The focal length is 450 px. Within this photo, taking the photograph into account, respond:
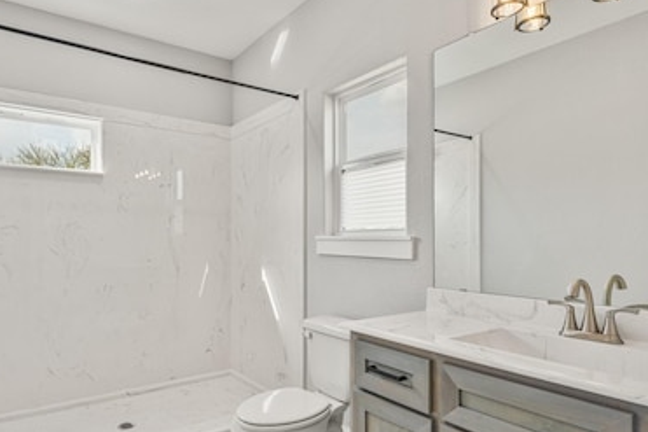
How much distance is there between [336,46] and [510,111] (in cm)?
112

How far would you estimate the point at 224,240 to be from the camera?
3411 mm

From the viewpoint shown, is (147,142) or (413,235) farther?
(147,142)

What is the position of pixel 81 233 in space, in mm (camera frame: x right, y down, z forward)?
(-1607, 115, 2745)

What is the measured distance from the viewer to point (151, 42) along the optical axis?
315 centimetres

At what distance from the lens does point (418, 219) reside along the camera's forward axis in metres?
2.12

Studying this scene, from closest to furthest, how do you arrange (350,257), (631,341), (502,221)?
(631,341)
(502,221)
(350,257)

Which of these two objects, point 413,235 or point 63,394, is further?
point 63,394

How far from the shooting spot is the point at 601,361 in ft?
4.67

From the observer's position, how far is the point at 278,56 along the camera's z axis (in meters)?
3.03

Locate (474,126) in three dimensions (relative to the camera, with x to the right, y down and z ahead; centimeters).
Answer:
(58, -35, 195)

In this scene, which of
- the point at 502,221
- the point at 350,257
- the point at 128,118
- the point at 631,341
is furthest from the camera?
the point at 128,118

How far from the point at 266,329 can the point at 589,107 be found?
2175mm

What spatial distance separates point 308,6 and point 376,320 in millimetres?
1995

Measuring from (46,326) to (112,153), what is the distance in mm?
1210

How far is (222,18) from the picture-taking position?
9.64 feet

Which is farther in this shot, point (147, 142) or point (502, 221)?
point (147, 142)

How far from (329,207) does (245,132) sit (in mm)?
1087

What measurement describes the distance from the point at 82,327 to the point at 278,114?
190 centimetres

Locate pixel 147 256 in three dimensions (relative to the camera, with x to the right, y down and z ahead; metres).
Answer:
(-1.27, 0.29, 3.03)

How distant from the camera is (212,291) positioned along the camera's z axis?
10.9ft

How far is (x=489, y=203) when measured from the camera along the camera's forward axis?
1887 mm

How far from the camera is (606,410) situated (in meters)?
1.05
